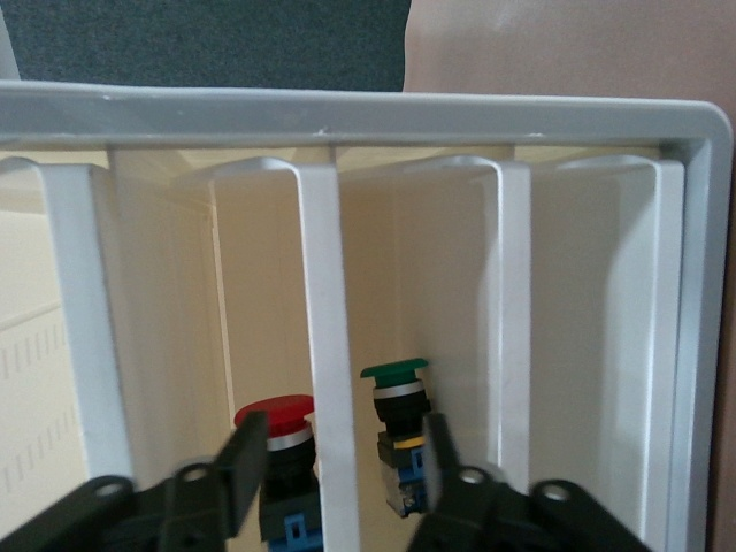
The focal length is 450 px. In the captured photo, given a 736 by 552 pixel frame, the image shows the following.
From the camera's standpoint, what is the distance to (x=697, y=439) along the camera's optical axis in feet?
0.577

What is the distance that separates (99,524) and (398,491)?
0.530 ft

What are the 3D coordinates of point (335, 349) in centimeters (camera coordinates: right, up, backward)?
(-1.2, -2.2, -14.2)

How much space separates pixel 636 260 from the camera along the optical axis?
180 mm

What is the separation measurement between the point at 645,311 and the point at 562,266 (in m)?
0.045

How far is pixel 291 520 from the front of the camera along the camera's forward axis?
174 millimetres

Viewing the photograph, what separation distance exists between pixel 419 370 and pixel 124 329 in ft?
0.530

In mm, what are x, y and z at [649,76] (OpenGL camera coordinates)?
(127, 93, -201)

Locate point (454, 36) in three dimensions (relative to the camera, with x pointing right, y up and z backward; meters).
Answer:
(0.074, 0.217, -0.392)

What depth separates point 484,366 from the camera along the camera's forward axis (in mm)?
174

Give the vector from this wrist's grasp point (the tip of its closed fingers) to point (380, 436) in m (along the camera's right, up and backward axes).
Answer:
(0.015, -0.022, -0.077)

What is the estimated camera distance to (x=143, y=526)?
0.104 m

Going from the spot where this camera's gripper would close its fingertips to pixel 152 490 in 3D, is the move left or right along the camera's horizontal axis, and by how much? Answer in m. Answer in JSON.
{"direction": "left", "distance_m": 0.047}

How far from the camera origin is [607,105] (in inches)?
5.80

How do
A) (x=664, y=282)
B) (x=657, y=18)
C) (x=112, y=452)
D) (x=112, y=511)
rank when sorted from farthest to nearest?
(x=657, y=18) > (x=664, y=282) > (x=112, y=452) > (x=112, y=511)

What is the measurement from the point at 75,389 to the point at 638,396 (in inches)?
8.08

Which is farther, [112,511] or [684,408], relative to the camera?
[684,408]

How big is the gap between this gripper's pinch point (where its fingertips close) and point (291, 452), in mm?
31

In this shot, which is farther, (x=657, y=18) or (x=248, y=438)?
(x=657, y=18)

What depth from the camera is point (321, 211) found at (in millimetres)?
134

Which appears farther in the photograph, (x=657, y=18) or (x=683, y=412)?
(x=657, y=18)

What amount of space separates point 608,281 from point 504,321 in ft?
0.221

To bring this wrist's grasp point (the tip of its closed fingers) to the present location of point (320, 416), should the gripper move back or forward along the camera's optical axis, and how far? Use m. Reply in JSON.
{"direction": "back", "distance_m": 0.021}

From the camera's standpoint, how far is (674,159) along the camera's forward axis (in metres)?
0.165

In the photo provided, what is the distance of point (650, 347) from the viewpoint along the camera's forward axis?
17.7 cm

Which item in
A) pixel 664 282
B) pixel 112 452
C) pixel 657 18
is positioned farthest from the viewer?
pixel 657 18

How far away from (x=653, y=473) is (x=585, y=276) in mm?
86
